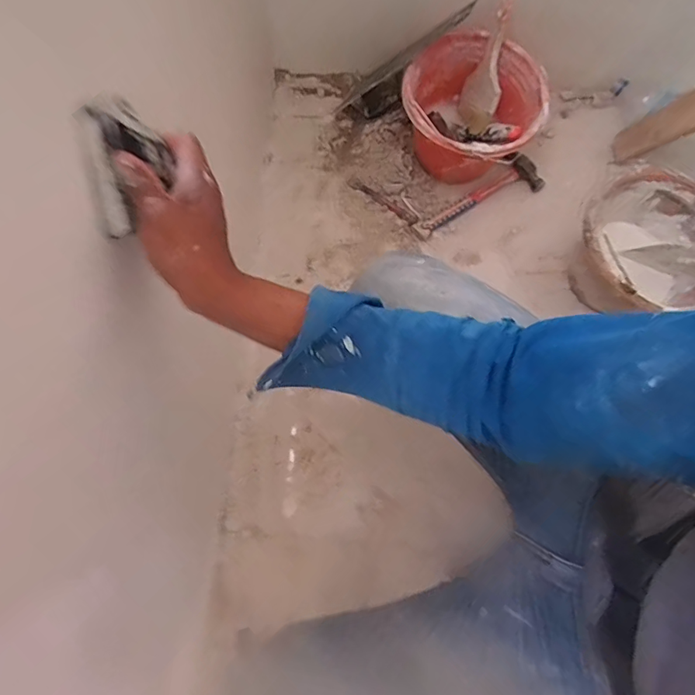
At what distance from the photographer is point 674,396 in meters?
0.224

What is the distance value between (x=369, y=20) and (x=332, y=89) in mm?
148

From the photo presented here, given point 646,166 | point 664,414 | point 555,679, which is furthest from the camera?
point 646,166

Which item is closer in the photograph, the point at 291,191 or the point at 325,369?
the point at 325,369

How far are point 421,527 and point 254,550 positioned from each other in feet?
0.943

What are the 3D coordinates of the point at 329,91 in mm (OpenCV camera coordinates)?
(-40, -551, 977)

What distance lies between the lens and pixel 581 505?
44.7 centimetres

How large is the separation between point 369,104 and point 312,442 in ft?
2.302

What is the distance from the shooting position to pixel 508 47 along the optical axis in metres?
0.813

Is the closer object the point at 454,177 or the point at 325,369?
the point at 325,369

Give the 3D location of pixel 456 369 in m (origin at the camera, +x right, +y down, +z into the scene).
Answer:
(0.083, 0.017, 0.344)

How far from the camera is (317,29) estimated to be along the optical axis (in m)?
0.913

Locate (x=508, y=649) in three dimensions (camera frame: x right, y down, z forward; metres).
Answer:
(0.158, 0.297, 0.446)

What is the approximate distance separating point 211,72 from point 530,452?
947 mm

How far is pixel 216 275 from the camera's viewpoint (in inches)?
12.80

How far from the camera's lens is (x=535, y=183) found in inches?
36.41

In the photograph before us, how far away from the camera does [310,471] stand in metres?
0.805

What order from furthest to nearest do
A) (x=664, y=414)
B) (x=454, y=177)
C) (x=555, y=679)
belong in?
(x=454, y=177) > (x=555, y=679) > (x=664, y=414)

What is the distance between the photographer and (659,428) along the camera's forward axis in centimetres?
23.0

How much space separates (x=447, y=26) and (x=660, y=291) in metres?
0.623

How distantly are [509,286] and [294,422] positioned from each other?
0.487m

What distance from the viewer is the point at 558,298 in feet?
2.778
